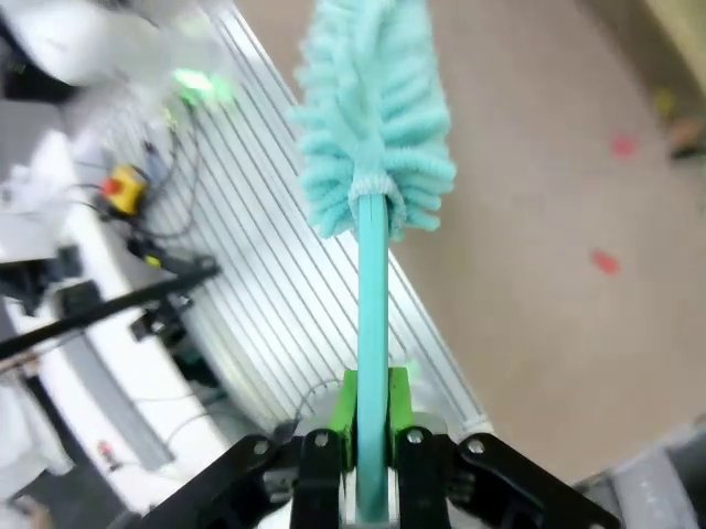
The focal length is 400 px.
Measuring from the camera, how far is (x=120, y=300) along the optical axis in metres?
0.423

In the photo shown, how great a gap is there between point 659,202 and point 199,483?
55.1 cm

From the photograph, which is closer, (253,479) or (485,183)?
(253,479)

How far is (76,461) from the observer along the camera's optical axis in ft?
3.328

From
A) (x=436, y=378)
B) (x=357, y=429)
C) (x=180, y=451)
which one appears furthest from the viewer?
(x=180, y=451)

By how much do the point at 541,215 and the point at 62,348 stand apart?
106.2cm

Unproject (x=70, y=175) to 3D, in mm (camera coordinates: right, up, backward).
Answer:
(-606, 214, -694)

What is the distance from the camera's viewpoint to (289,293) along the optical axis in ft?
2.357

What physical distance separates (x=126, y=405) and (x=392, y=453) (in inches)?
34.55

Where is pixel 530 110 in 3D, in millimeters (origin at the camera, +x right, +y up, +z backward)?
(220, 200, -424)

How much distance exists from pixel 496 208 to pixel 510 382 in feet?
0.772

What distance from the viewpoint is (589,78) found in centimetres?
39.0

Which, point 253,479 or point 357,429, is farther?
point 357,429

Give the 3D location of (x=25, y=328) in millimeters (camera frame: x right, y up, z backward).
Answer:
(-970, -163, -902)

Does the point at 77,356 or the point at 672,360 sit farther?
the point at 77,356

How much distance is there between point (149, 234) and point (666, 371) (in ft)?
3.205

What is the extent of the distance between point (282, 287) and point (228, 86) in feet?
1.276

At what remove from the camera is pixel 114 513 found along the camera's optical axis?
1007 mm

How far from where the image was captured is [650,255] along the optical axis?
1.348 feet

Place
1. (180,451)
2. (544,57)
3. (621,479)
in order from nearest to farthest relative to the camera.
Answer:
(544,57)
(180,451)
(621,479)

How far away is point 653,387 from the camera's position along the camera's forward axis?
0.439 meters

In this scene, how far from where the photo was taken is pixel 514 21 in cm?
40.2

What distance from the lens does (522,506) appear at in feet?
0.261
